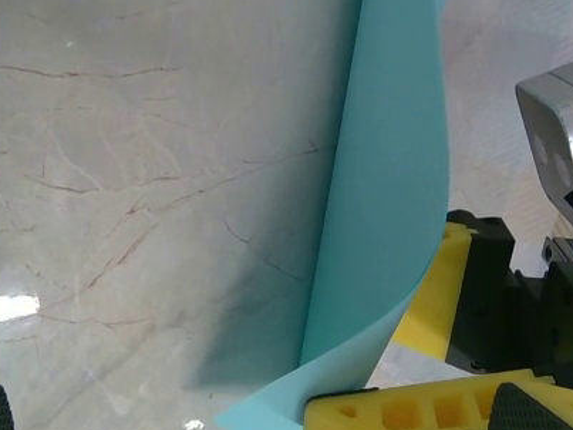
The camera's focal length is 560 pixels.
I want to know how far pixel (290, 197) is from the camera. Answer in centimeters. 18.2cm
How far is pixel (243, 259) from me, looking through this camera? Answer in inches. 6.7in
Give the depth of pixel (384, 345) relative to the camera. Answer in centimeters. 16.1cm
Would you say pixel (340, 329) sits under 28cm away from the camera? Yes
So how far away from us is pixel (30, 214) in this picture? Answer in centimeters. 10.5cm
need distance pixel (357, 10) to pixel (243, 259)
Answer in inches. 3.4in
